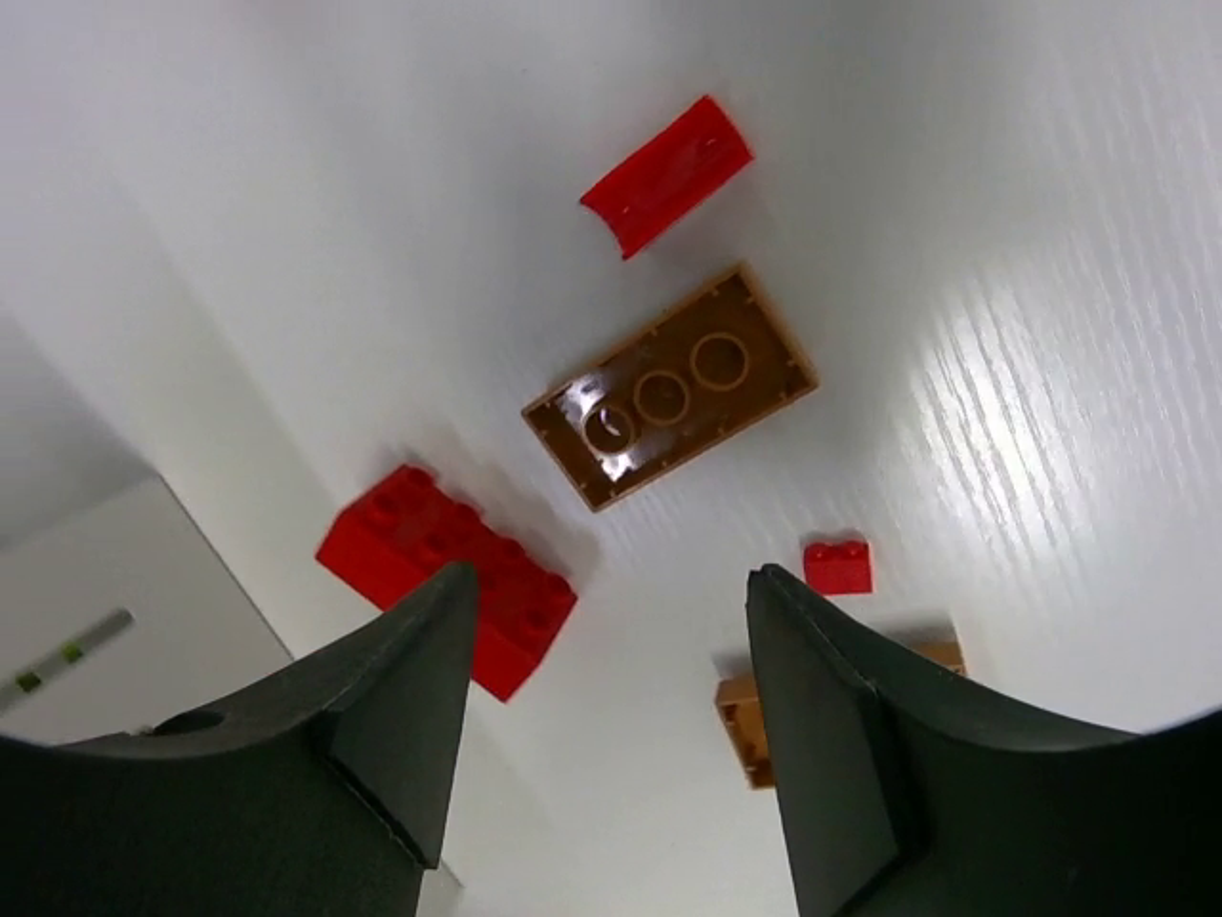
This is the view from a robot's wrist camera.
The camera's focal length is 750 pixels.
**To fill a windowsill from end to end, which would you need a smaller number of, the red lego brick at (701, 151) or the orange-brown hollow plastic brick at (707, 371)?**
the orange-brown hollow plastic brick

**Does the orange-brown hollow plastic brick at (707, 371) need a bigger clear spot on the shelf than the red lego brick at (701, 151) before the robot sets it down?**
yes

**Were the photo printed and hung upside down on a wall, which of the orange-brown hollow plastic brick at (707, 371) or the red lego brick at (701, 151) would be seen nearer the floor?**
the red lego brick

